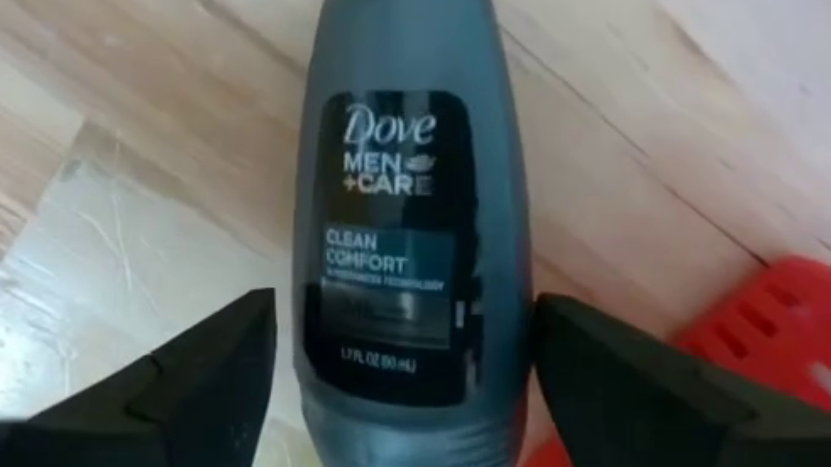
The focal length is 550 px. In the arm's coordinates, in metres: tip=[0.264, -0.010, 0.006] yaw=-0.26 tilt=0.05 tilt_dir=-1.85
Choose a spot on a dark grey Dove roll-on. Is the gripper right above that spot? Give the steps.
Dark grey Dove roll-on: at (398, 197)
Where the gripper would land: (405, 308)
Offset right in the image ≈ -0.003 m
Offset up in the image ≈ 0.027 m
Image right, in the arm's axes = (cos(yaw), sin(yaw)) = (cos(-0.26), sin(-0.26)) = (0.966, -0.257)
Image up, in the arm's axes = (-sin(yaw), cos(yaw)) = (0.257, 0.966)
Move = offset right × image right + offset up × image up = -0.003 × (0.966, -0.257) + 0.027 × (0.257, 0.966) = (0.004, 0.027) m
Goal = tip + move = (0.264, -0.010) + (0.004, 0.027) = (0.268, 0.017) m
Length of the move = √(0.004² + 0.027²) = 0.027 m
Lined up (within 0.02 m)? 0.027 ≥ 0.02, so no
